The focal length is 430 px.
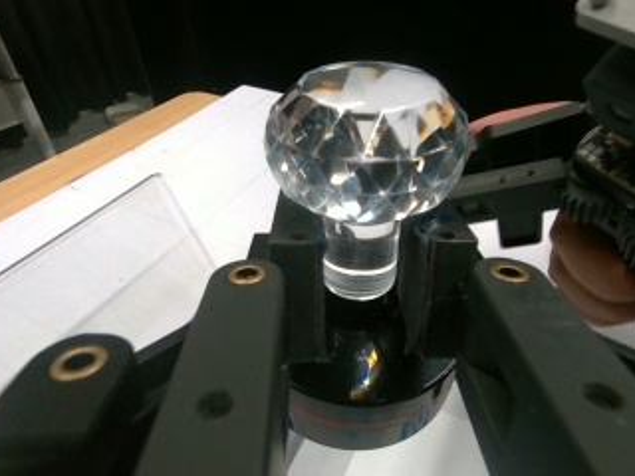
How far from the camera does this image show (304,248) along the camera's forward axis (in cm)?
8.5

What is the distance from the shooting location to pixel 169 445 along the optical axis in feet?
0.155

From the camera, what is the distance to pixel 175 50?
132.9 cm

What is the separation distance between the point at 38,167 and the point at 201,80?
0.949 metres

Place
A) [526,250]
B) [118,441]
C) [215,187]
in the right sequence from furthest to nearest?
[215,187] > [526,250] > [118,441]

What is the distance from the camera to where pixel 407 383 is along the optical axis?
96 mm

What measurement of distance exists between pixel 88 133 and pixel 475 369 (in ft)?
7.214

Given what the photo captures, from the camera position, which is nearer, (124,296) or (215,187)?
(124,296)

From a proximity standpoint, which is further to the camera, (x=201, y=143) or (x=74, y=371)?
(x=201, y=143)

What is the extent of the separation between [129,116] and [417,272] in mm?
2300

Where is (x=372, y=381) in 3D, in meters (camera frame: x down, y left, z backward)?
(0.032, -0.012, -0.096)

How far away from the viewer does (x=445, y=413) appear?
22.7cm

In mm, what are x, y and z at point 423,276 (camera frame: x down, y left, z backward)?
(8, -22, -88)

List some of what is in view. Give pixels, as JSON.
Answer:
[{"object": "faceted clear crystal knob", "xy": [364, 139]}]

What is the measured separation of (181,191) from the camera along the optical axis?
400 millimetres

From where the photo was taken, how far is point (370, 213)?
0.083 metres

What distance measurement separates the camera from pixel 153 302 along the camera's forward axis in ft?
0.944

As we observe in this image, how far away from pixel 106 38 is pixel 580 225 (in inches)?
85.13
